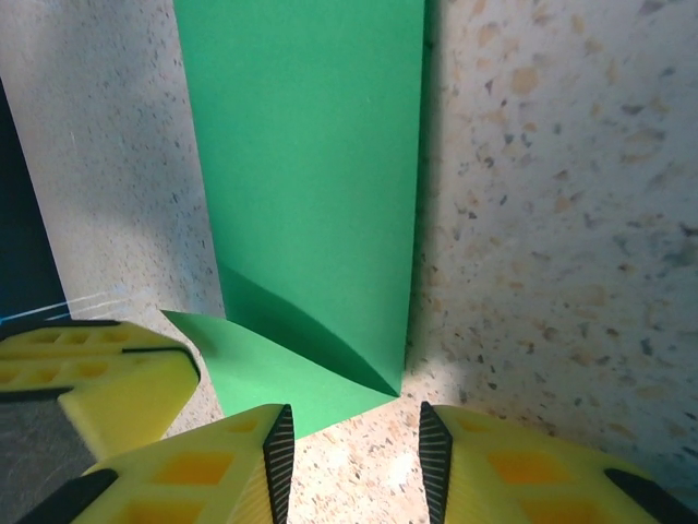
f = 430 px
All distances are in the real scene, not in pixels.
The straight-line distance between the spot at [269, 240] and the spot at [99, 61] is 7.0 inches.
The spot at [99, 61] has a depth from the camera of 8.9 inches.
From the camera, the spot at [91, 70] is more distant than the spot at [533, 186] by 6.7 inches.
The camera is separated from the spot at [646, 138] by 2.3 inches.
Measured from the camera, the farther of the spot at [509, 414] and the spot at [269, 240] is the spot at [269, 240].
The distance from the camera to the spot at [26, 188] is 23.7 inches.
